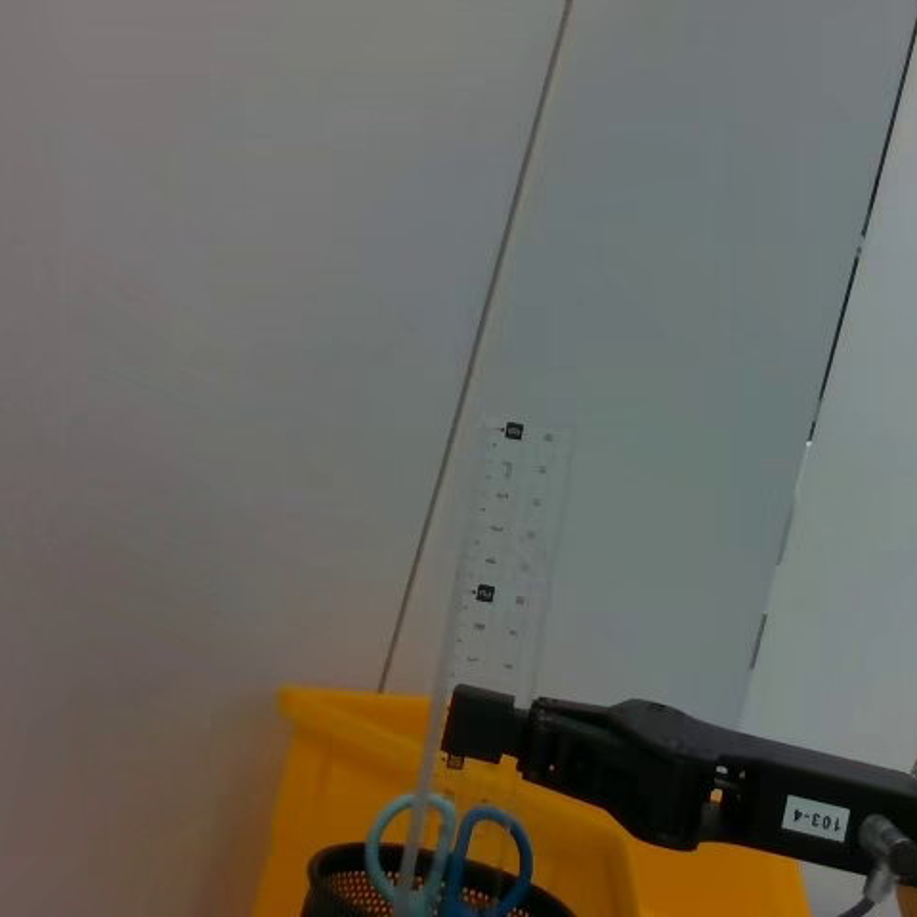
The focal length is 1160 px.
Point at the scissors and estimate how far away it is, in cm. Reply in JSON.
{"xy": [451, 849], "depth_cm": 38.0}
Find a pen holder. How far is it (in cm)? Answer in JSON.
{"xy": [344, 883], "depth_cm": 34.2}
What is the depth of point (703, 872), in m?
0.520
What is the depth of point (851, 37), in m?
0.851
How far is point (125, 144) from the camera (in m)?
0.428
